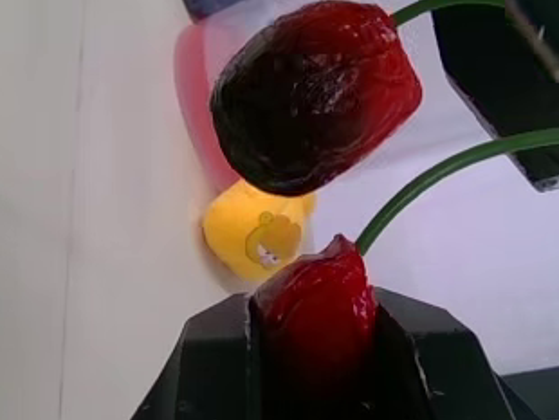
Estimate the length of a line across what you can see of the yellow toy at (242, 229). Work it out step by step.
Actual size: about 7.7 cm
Edge pixels: (202, 221), (299, 241)
Size in the image = sqrt((299 - 202)^2 + (241 - 221)^2) = 99 px
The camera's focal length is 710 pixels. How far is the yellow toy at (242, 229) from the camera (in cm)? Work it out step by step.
Depth = focal length * actual size / size in the image = 710 * 7.7 / 99 = 55.2 cm
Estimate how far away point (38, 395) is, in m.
0.33
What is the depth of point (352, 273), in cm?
8.7
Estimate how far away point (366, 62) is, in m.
0.10
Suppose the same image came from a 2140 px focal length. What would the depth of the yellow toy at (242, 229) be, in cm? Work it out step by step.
Depth = focal length * actual size / size in the image = 2140 * 7.7 / 99 = 166.4 cm
